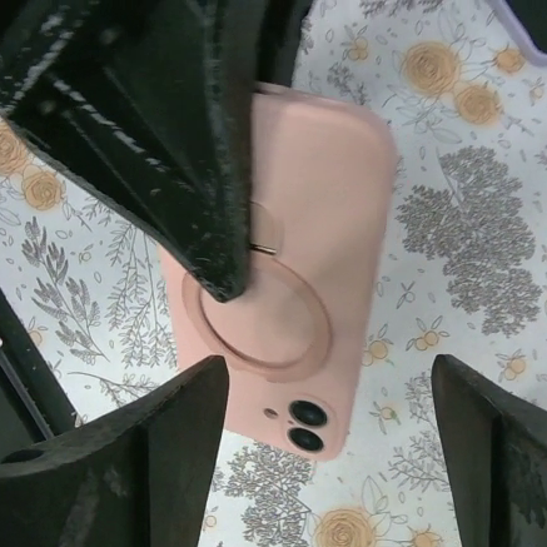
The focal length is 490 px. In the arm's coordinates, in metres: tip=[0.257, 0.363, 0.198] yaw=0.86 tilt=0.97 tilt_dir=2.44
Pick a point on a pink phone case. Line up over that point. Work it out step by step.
Pink phone case: at (292, 337)
Spot straight below the gripper: (327, 367)
Offset right in the image ~ -0.012 m
Offset up in the image ~ 0.011 m
Image right, in the arm's axes = (cos(yaw), sin(yaw)) = (cos(0.86), sin(0.86)) = (0.652, 0.758)
Image up, in the arm's axes = (-sin(yaw), cos(yaw)) = (-0.758, 0.652)
Move = offset right * image right + offset up * image up = -0.012 * (0.652, 0.758) + 0.011 * (-0.758, 0.652) = (-0.016, -0.002) m
Target = tip + move = (0.257, 0.363) + (-0.016, -0.002) = (0.241, 0.361) m
Length of the move = sqrt((-0.016)**2 + (-0.002)**2) = 0.016 m
Lined up before the move (within 0.02 m)? 0.016 < 0.02, so yes
